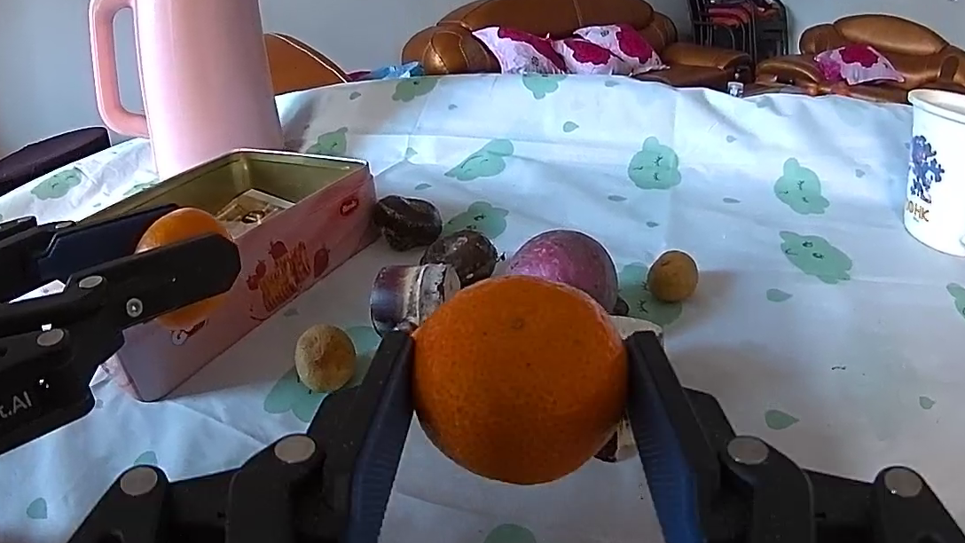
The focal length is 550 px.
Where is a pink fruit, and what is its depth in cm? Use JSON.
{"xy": [561, 255], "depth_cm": 22.4}
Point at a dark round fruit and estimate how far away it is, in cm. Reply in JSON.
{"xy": [409, 223], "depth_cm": 31.9}
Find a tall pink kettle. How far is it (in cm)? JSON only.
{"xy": [207, 87], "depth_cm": 42.9}
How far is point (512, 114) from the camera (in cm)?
50.0
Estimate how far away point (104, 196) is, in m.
0.453
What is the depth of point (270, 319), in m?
0.262
